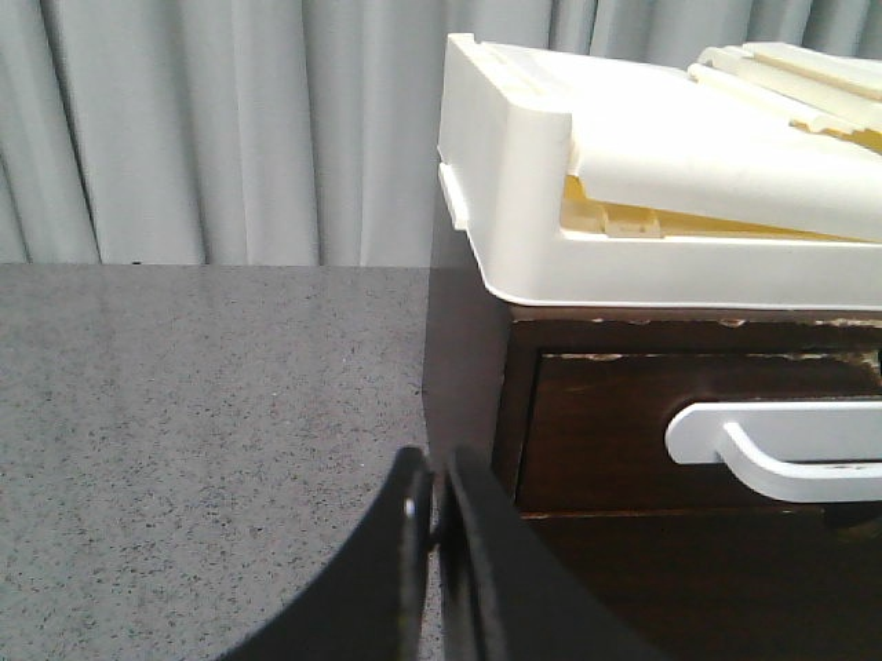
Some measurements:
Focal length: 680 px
**Question:** If one arm comes in from the left edge of the photo and another from the right, which arm is nearer to the white handle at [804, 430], right or left?
A. right
B. left
**Answer:** A. right

**Question:** If the white handle is the target, is a leftward correction in the camera view the wrong move?
A. no
B. yes
**Answer:** B. yes

